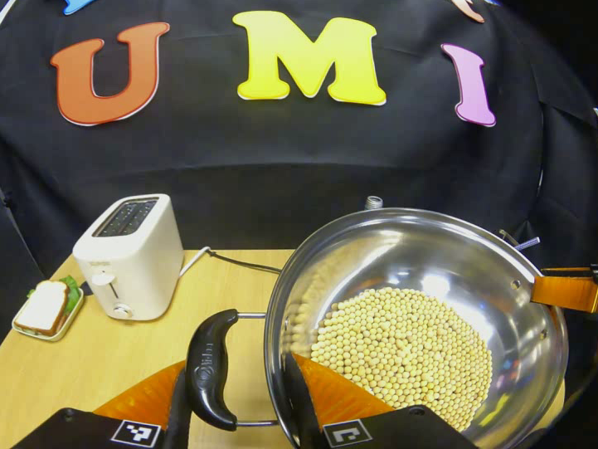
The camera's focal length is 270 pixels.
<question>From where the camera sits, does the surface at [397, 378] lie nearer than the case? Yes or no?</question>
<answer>not found</answer>
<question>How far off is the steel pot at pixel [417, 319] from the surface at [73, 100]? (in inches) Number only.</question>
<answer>30</answer>
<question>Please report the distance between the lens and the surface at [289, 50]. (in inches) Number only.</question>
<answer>19</answer>
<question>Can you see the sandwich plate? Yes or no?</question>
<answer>yes</answer>
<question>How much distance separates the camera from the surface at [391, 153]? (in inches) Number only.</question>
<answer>25</answer>
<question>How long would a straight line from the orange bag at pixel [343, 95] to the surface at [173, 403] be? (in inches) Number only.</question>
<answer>not in frame</answer>
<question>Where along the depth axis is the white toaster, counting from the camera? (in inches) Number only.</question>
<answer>12</answer>
